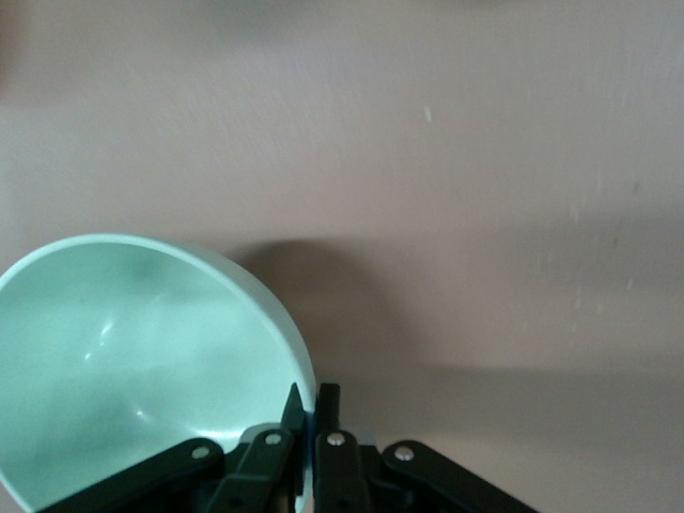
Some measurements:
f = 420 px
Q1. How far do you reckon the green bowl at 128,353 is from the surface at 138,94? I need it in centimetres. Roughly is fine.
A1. 13 cm

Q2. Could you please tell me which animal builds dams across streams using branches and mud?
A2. Beavers build dams across streams using branches and mud.

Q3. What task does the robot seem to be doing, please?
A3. The gripper seems to be grasping a bowl by its rim, perhaps to move it.

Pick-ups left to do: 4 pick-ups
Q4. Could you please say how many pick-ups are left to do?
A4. 4 pick-ups

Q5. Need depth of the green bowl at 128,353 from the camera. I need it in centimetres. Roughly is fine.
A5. 19 cm

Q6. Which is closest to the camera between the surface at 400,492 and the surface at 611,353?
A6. the surface at 400,492

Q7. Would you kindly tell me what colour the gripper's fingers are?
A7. The gripper's fingers are black.

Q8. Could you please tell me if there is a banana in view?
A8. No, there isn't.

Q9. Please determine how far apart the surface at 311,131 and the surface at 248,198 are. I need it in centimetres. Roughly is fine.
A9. 4 cm

